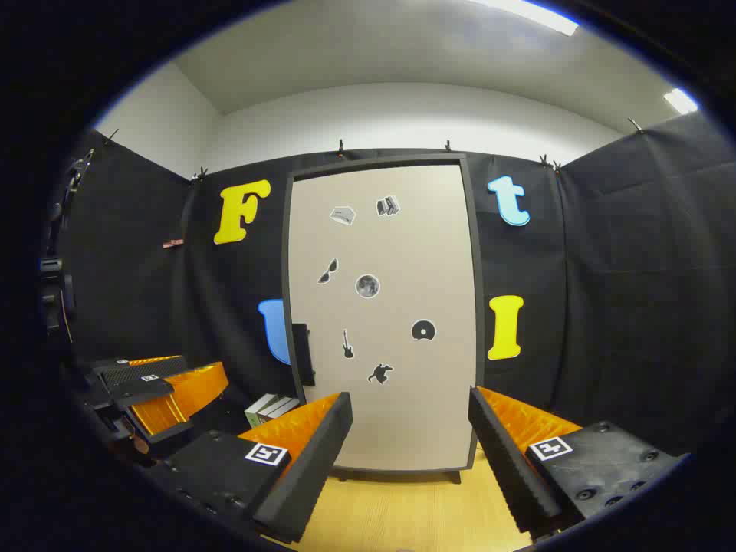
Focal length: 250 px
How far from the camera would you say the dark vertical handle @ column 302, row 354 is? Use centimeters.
45.2
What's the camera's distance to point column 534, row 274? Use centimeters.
90.8
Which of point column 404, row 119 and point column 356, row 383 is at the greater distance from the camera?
point column 404, row 119
